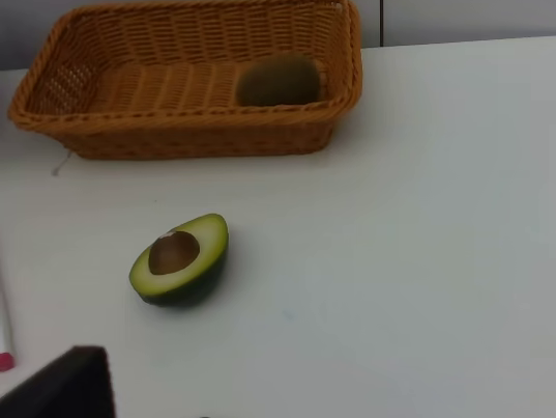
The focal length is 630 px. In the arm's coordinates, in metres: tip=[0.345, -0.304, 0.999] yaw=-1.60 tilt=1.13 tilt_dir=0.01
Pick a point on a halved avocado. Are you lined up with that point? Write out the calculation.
Halved avocado: pixel (178, 259)
Spot straight below the gripper: below the image
Offset right in the image ≈ -0.118 m
Offset up in the image ≈ 0.211 m
Image right, in the arm's axes = (cos(yaw), sin(yaw)) = (cos(-1.60), sin(-1.60)) = (-0.029, -1.000)
Image up, in the arm's axes = (-sin(yaw), cos(yaw)) = (1.000, -0.029)
Move = offset right × image right + offset up × image up = -0.118 × (-0.029, -1.000) + 0.211 × (1.000, -0.029) = (0.214, 0.112) m
Target = tip + move = (0.345, -0.304) + (0.214, 0.112) = (0.559, -0.192) m
Distance to move = √(0.214² + 0.112²) = 0.242 m
Lined up (within 0.02 m)? 0.242 ≥ 0.02, so no
